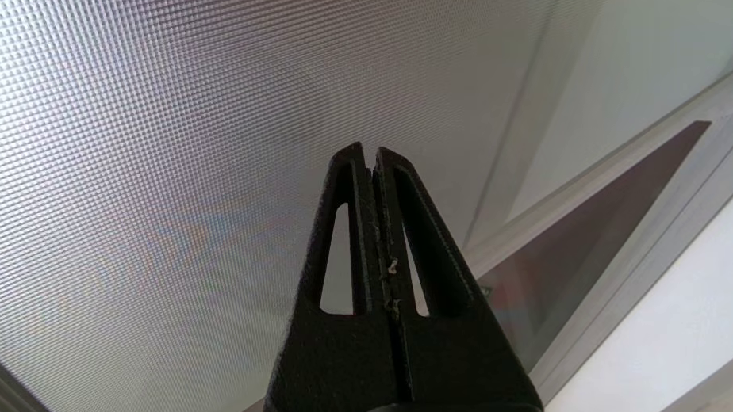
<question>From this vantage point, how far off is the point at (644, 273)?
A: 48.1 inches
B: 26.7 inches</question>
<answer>B</answer>
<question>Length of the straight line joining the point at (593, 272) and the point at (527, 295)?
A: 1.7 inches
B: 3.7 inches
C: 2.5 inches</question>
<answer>B</answer>
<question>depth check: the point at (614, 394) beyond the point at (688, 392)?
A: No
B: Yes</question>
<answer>B</answer>
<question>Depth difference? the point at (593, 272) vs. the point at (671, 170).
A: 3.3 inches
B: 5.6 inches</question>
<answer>B</answer>
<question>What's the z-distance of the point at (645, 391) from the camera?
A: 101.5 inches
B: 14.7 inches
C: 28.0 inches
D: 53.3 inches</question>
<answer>C</answer>
